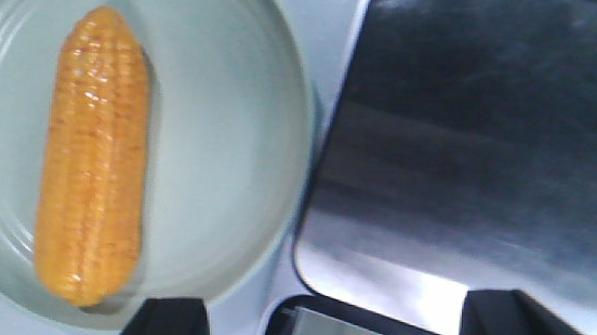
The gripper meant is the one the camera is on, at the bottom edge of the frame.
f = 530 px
The approach-axis offset between the TCP and the corn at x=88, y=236 is 0.116m.
The side-to-side move that centers the gripper on the scale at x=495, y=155 is 0.065m to the right.
Along where the gripper points, the separation between its tips and the scale is 0.105m.
The plate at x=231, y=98 has a depth from the camera of 0.259m.
The side-to-side move that centers the gripper on the plate is 0.048m to the left.
